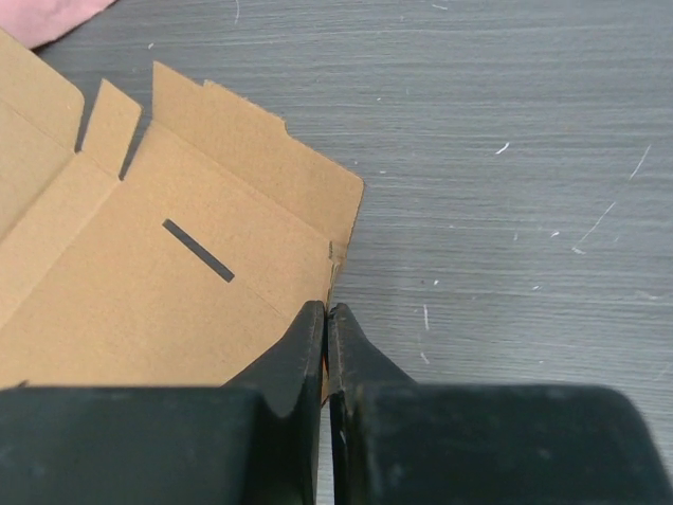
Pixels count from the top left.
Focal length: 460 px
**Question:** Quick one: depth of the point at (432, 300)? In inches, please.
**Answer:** 12.0 inches

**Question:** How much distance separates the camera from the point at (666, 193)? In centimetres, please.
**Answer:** 30.7 centimetres

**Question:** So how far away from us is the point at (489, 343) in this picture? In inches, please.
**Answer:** 11.5 inches

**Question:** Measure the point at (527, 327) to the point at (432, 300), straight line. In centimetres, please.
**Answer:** 6.2 centimetres

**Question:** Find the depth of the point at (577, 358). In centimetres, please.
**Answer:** 28.3 centimetres

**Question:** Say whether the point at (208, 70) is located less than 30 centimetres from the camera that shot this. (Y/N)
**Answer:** N

